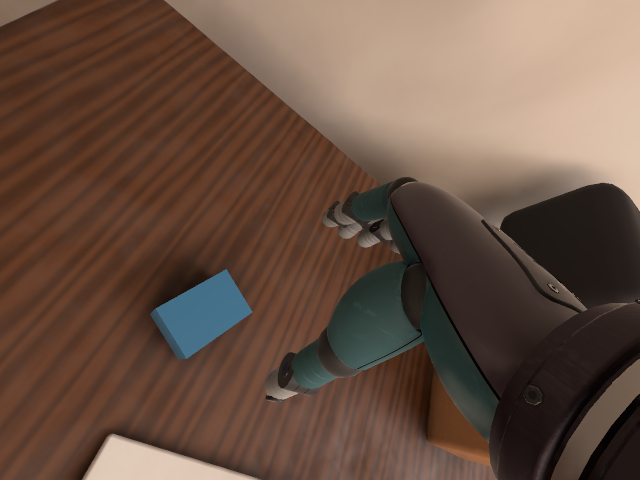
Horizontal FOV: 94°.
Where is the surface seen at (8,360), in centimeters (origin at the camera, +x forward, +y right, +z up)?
(22.4, -23.3, -9.0)

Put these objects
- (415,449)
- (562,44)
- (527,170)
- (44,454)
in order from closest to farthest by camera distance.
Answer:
(44,454), (415,449), (562,44), (527,170)

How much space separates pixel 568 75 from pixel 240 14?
2.145 ft

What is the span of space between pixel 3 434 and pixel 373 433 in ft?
1.154

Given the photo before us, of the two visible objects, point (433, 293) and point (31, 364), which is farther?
point (31, 364)

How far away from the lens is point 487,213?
0.859 m

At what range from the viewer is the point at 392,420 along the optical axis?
0.400 metres

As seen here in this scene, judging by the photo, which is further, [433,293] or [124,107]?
[124,107]

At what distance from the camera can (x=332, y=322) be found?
0.383 feet

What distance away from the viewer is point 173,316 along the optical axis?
258 millimetres

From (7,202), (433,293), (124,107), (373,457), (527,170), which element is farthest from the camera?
(527,170)

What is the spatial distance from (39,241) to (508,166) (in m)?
0.857

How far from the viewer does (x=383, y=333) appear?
99 millimetres

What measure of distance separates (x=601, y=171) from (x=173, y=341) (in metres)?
0.886

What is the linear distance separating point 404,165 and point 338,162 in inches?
15.00

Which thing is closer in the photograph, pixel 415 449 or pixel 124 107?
pixel 124 107

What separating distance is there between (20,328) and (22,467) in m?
0.097

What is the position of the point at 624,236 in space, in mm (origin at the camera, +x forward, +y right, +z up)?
(516, 525, 6)

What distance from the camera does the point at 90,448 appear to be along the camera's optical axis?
0.234m

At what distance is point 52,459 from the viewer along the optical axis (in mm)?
221

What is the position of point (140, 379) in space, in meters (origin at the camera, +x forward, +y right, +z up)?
(0.264, -0.158, -0.123)

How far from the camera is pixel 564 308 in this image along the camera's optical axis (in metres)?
0.075

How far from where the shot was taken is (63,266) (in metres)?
0.258
